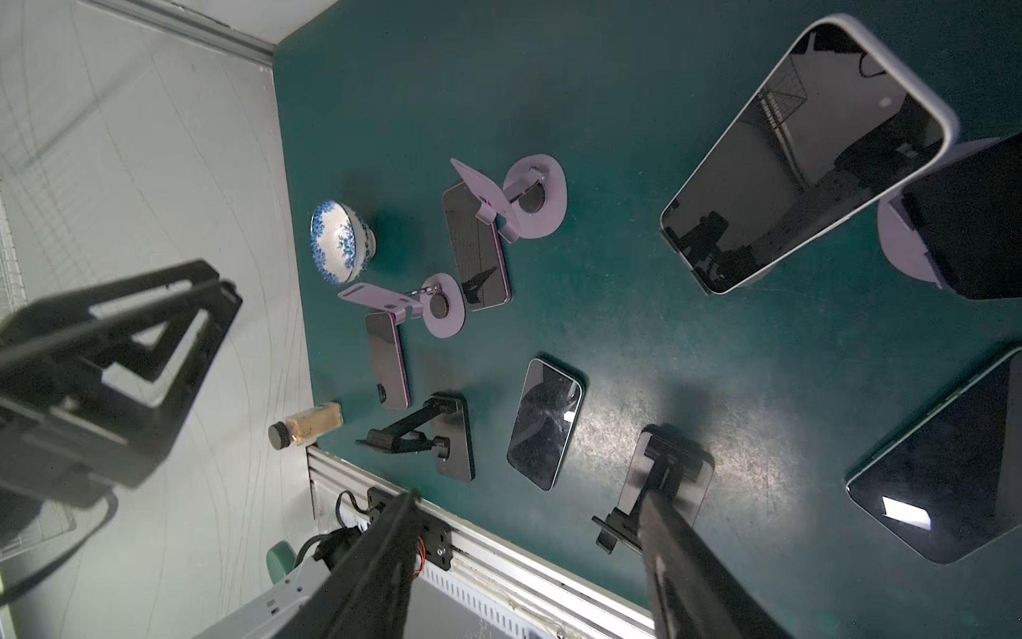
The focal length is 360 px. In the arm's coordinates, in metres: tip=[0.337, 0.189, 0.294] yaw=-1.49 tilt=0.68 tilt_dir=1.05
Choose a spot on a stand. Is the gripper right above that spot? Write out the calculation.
Stand: at (445, 409)
Spot straight below the gripper: (696, 342)
Gap right in the picture ~ -0.304 m
Gap up in the picture ~ -0.115 m
Picture right, in the arm's axes = (cos(yaw), sin(yaw)) = (cos(-1.49), sin(-1.49)) = (0.081, -0.997)
Picture up, in the arm's axes = (-sin(yaw), cos(yaw)) = (0.997, 0.081)
Move = gap right * picture right + gap up * picture up = -0.304 * (0.081, -0.997) + (-0.115) * (0.997, 0.081) = (-0.139, 0.294) m
Target = tip + move = (0.337, 0.189) + (-0.139, 0.294) = (0.198, 0.483) m
Length of the move = sqrt((-0.139)**2 + 0.294**2) = 0.325 m
Lined up (within 0.02 m)? 0.325 >= 0.02, so no
